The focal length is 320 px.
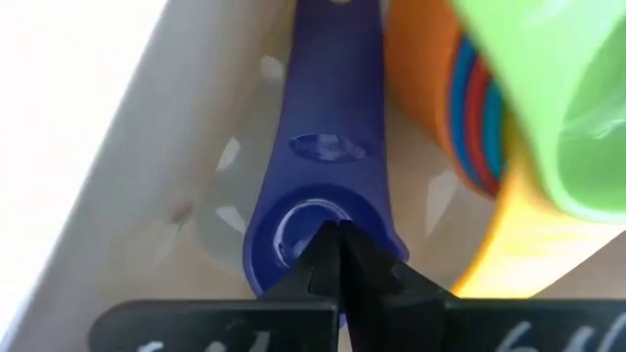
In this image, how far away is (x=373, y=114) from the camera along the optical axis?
0.140 m

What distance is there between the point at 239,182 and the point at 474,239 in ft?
0.420

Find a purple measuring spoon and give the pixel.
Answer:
(328,186)

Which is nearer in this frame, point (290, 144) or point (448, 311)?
point (448, 311)

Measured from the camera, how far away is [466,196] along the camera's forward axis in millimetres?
168

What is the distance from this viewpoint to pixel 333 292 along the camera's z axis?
61 mm

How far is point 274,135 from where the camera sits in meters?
0.141

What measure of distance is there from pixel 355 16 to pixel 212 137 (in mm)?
82

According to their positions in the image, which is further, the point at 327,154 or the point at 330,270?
the point at 327,154

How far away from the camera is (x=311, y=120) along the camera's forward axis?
0.447ft

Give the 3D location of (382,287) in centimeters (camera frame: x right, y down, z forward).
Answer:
(1.4, 2.2, 6.3)

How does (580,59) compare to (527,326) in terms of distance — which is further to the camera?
(580,59)

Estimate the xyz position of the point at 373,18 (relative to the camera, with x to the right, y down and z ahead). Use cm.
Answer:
(2.8, -7.1, 14.1)

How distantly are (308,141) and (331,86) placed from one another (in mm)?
26

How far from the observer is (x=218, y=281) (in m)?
0.145

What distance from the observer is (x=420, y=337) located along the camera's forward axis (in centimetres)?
4.6

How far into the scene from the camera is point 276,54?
14.0 centimetres

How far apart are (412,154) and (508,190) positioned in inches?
3.04
